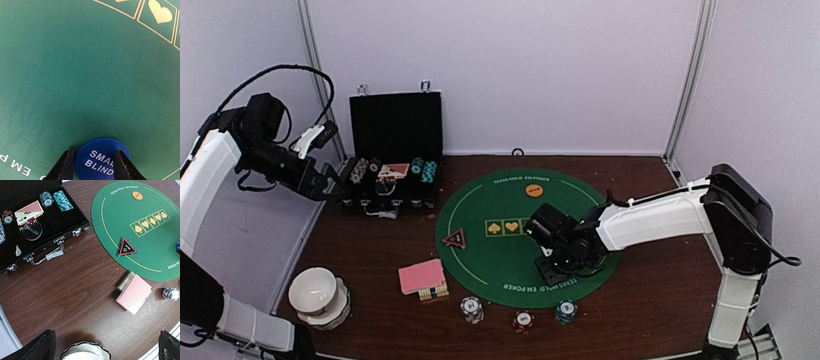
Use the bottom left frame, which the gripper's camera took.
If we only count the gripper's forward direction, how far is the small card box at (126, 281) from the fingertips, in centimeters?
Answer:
around 25 cm
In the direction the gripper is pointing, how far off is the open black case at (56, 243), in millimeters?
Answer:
around 268 mm
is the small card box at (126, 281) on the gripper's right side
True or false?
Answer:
true
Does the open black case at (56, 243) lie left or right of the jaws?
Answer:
left
